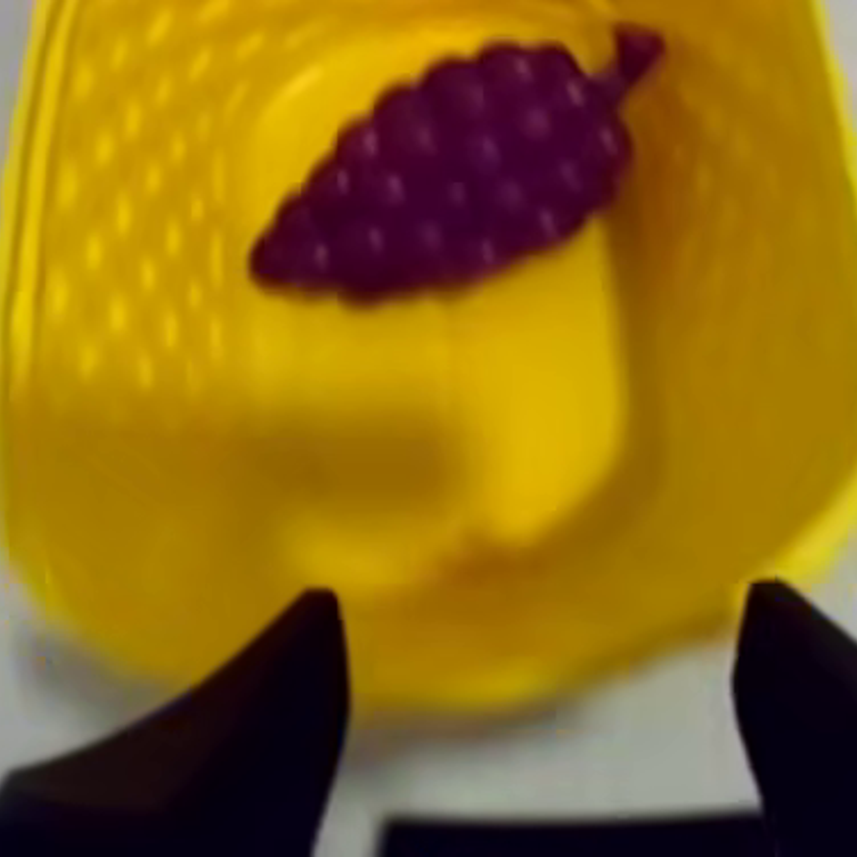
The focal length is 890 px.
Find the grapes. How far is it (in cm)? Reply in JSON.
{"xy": [452, 169], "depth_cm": 22.9}
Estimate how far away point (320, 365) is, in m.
0.279
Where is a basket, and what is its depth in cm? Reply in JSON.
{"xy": [792, 343], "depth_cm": 19.3}
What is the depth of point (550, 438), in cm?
27.3
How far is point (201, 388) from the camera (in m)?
0.258
